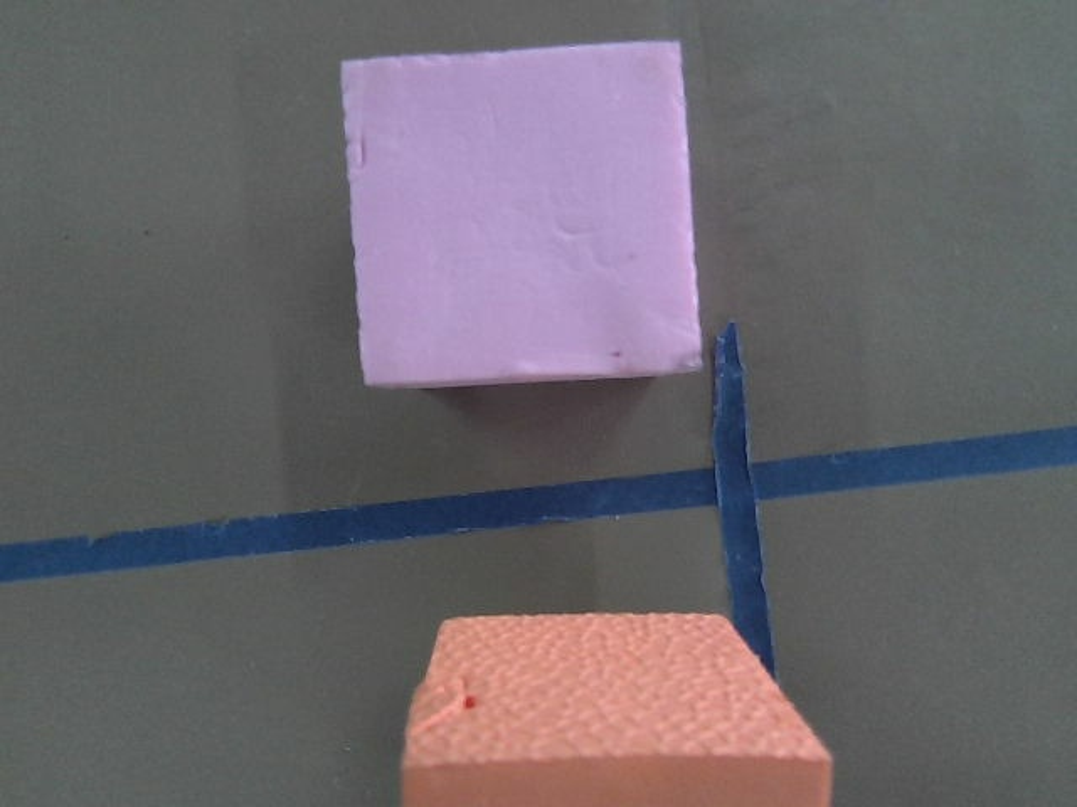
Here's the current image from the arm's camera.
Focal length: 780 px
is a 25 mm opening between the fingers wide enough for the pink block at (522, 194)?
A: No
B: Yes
A
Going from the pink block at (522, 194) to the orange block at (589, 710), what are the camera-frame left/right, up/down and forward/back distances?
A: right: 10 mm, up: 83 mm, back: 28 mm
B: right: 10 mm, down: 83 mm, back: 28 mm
B
